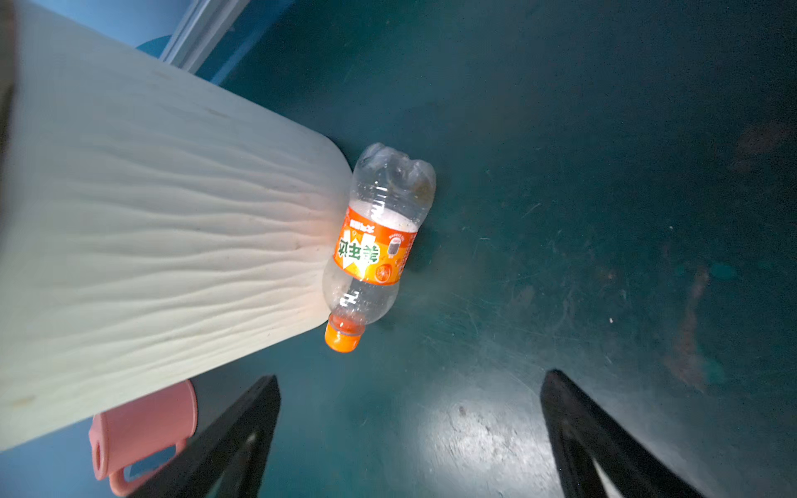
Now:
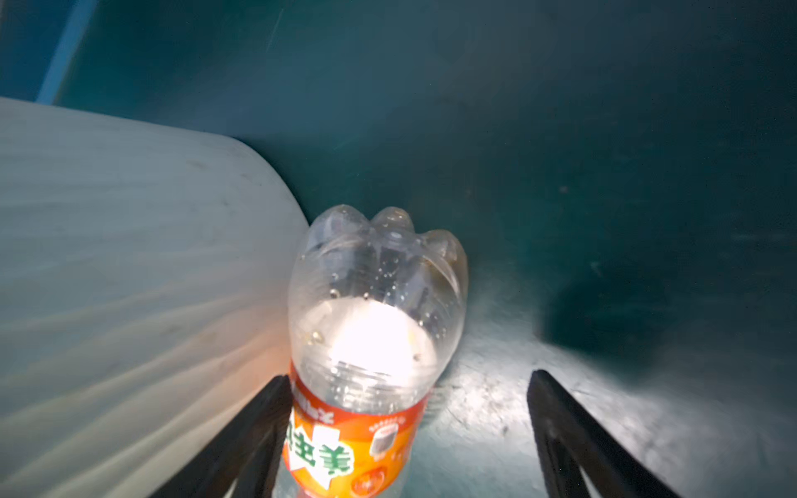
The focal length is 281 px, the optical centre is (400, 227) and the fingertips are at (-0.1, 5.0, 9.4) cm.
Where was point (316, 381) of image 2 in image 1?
[365, 208]
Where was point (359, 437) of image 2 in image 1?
[383, 241]
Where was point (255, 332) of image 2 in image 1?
[324, 208]
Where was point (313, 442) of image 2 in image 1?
[361, 245]
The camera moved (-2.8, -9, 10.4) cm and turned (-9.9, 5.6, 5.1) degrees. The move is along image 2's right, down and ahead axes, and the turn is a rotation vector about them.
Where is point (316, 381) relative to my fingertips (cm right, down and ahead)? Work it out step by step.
Match in image 1: (365, 208)
Lens distortion: small
With the camera's turn undone = (365, 208) rotated by (9.9, -5.6, -5.1) degrees = (331, 162)
Parallax in y = 162 - 381 = -219 px
Pixels from centre = 162 - 227 = -65 px
Depth = (focal length * move down - pixels from centre * move ahead) / parallax = (281 * (-9) - (-65) * 10.4) / (-219) = (-2529 - (-676)) / (-219) = -1853 / (-219) = 8.5 cm
Right of the camera ≈ -2.5 cm
Down from the camera ≈ 4.4 cm
Offset = (right, down, depth) - fingertips = (-2.5, 4.4, 8.5) - (-0.1, 5.0, 9.4) = (-2.4, -0.6, -0.9) cm
Between the fingers? maybe
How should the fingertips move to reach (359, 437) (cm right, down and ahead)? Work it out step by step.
Match in image 1: (383, 241)
Lens distortion: small
With the camera's turn undone = (383, 241) rotated by (9.9, -5.6, -5.1) degrees = (354, 195)
Parallax in y = 195 - 437 = -242 px
Pixels from centre = 195 - 227 = -32 px
Depth = (focal length * move down - pixels from centre * move ahead) / parallax = (281 * (-9) - (-32) * 10.4) / (-242) = (-2529 - (-332.8)) / (-242) = -2196.2 / (-242) = 9.1 cm
Right of the camera ≈ -1.3 cm
Down from the camera ≈ 6.4 cm
Offset = (right, down, depth) - fingertips = (-1.3, 6.4, 9.1) - (-0.1, 5.0, 9.4) = (-1.2, 1.4, -0.3) cm
Between the fingers? maybe
